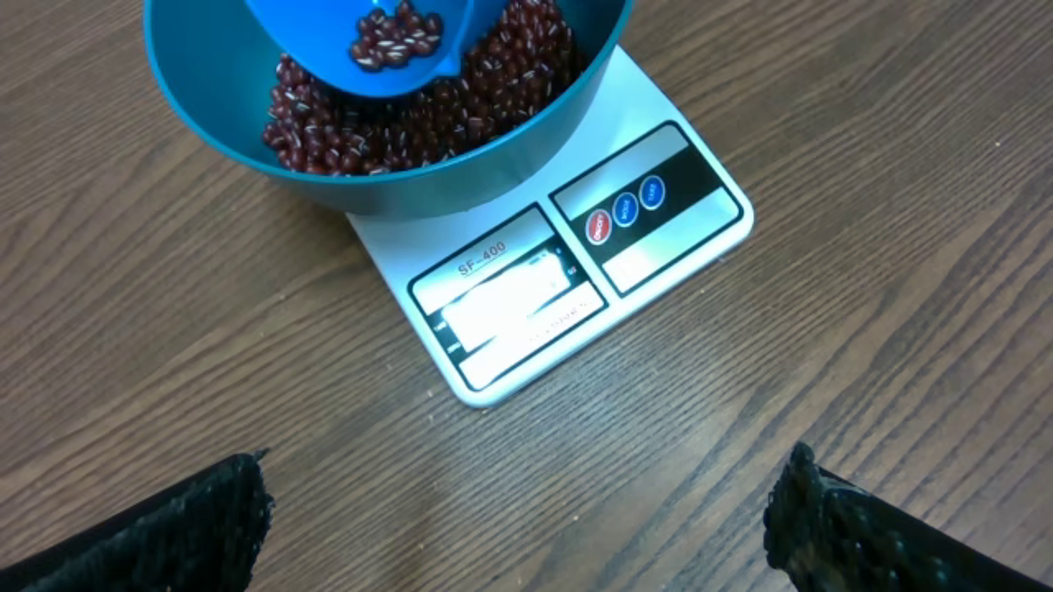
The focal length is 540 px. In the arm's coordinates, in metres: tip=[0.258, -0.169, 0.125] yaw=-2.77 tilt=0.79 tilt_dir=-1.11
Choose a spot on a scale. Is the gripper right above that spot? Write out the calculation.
Scale: pixel (527, 296)
Spot straight below the gripper: (552, 485)
Gap right in the picture ≈ -0.009 m
Gap up in the picture ≈ 0.076 m
Picture right, in the arm's axes = (cos(yaw), sin(yaw)) = (cos(-2.77), sin(-2.77)) = (-0.932, -0.363)
Picture up, in the arm's axes = (-sin(yaw), cos(yaw)) = (0.363, -0.932)
Move = gap right · picture right + gap up · picture up = -0.009 · (-0.932, -0.363) + 0.076 · (0.363, -0.932) = (0.036, -0.068) m
Target = tip + move = (0.258, -0.169) + (0.036, -0.068) = (0.294, -0.237) m
Length of the move = √(0.036² + (-0.068)²) = 0.077 m
Lined up (within 0.02 m)? 0.077 ≥ 0.02, so no
